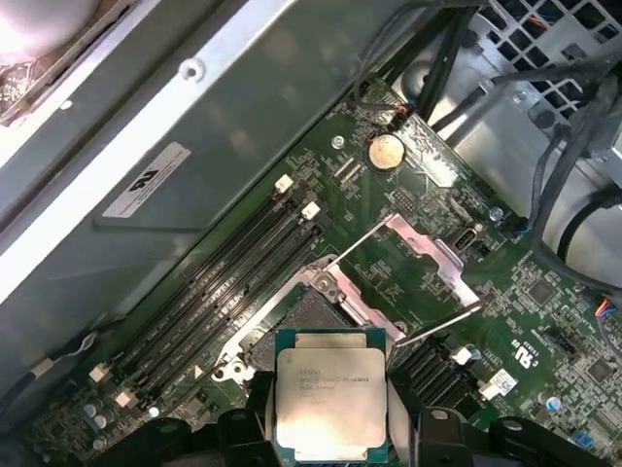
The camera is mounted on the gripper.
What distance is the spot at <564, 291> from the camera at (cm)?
It's roughly 22.4 cm from the lens.

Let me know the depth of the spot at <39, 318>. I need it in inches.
That's 5.3 in.

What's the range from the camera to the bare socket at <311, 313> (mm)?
Around 223 mm.

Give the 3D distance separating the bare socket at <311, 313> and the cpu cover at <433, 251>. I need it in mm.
I get 79 mm.

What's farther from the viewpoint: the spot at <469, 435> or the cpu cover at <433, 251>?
The cpu cover at <433, 251>, it's more distant.

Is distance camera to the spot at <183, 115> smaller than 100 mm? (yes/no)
Yes.

